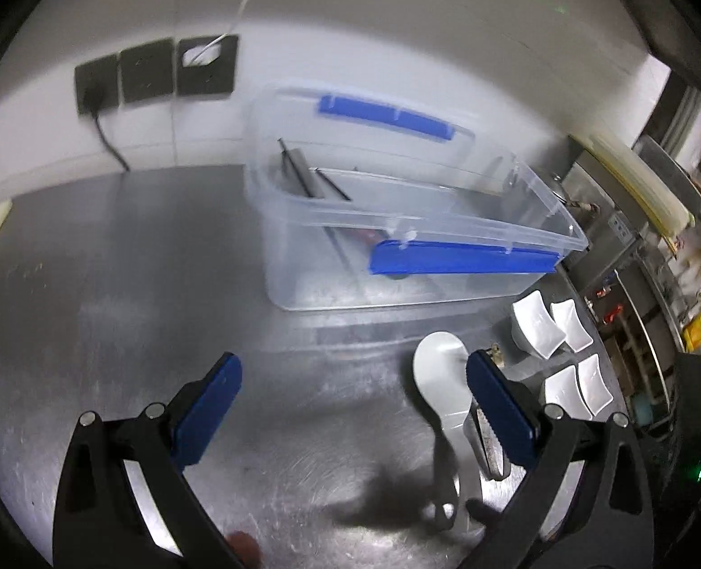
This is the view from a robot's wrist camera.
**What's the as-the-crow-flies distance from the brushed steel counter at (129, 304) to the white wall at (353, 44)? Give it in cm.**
It's about 41.2cm.

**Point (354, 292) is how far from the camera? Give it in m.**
That's 0.259m.

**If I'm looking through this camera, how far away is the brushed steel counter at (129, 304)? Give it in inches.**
Close to 8.5in.

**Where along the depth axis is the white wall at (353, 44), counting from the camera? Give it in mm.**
I'd estimate 260mm.

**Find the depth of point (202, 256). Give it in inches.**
Its depth is about 11.0in.

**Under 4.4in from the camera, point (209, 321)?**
no

